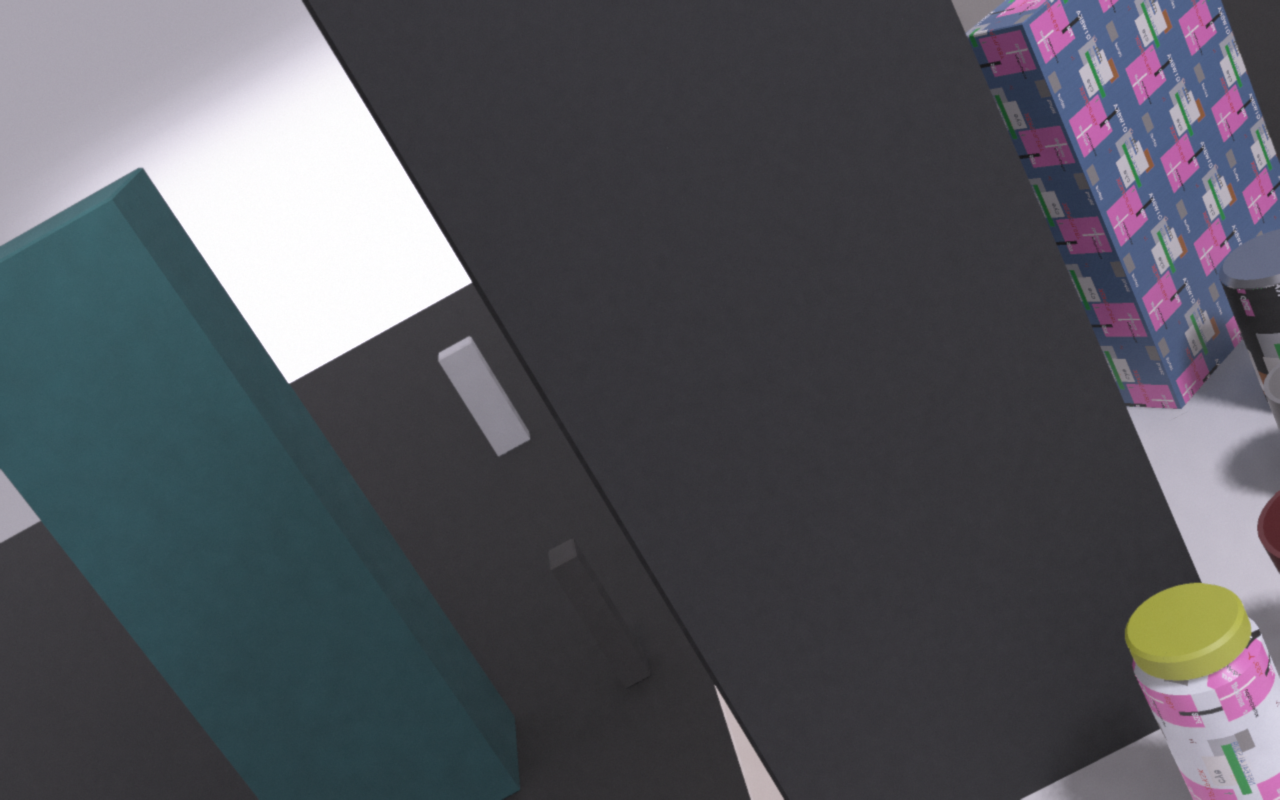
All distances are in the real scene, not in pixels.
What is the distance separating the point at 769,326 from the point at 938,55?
149 mm

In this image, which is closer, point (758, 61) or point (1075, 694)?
point (758, 61)

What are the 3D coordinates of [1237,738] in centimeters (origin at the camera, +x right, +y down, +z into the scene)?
(28.0, 15.9, 69.4)

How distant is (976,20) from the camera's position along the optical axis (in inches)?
193.84

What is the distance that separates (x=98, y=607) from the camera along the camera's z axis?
4330 mm

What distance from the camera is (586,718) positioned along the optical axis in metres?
2.530

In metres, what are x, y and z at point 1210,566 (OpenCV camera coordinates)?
(0.357, 0.104, 0.924)

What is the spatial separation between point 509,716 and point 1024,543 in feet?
6.384

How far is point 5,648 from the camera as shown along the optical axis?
4.430m

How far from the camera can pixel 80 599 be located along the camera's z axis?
4.479 m

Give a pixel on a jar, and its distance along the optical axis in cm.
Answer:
(1210, 690), 68.3 cm

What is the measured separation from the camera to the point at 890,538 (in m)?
0.766

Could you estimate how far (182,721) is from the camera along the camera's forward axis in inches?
131.65

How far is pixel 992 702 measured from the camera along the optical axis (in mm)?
809

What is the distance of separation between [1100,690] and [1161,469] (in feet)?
0.897

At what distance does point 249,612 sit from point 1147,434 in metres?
1.562
